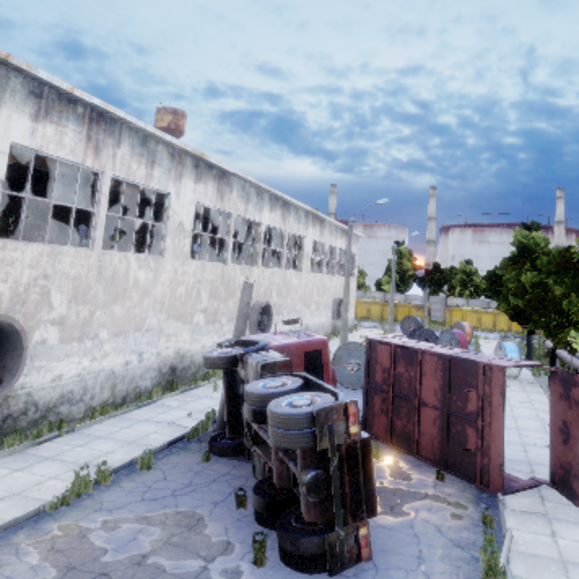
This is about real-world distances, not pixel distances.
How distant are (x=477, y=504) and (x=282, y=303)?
74.8 ft

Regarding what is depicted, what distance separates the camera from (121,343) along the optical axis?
19.6 m

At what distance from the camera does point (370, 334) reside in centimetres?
5228

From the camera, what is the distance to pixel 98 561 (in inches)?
393

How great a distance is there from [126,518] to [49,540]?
57.1 inches

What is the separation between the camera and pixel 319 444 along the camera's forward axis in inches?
377

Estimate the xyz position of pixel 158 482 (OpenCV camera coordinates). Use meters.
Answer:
(-3.01, 4.36, 13.46)

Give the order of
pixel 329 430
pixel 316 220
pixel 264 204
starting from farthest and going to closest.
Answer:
pixel 316 220 → pixel 264 204 → pixel 329 430

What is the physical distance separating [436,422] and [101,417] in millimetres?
10484

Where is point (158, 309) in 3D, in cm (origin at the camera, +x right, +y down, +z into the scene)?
(-511, 61, 2150)

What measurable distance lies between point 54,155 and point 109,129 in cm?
262

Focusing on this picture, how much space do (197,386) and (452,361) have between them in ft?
40.9

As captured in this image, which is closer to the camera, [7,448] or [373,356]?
[7,448]

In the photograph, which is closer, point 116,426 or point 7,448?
point 7,448

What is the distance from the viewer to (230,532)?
11.2 meters

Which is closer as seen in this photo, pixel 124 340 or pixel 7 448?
pixel 7 448

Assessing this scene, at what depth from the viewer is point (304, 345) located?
624 inches

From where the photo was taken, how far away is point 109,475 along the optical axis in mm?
13617

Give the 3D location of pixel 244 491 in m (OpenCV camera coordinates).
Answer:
(-0.91, 4.24, 12.34)

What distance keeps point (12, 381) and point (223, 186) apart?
13.8 m

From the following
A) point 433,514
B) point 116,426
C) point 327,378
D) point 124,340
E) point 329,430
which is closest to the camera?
point 329,430

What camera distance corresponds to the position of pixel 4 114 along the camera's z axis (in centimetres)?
1360

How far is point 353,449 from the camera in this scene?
9879mm
